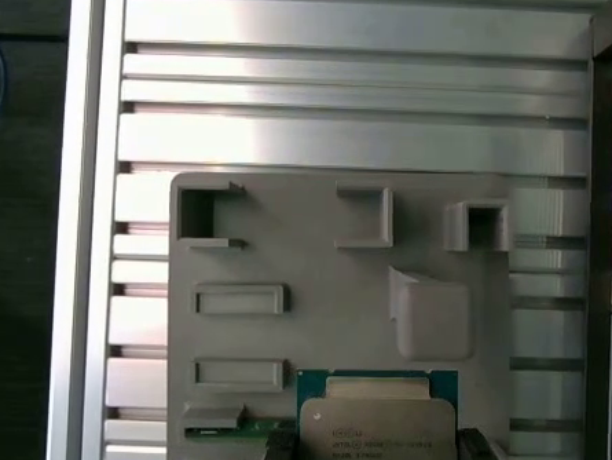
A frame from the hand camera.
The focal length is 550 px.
Find the depth of the grey tray at pixel (332, 283). A rough figure will do. Answer: About 348 mm.
Camera-to-spot at (387, 127) range? A rough figure will do. Answer: The spot at (387, 127) sits about 353 mm away.
quick q: the spot at (570, 406) farther from cam than the spot at (17, 24)? Return a boolean. Answer: False
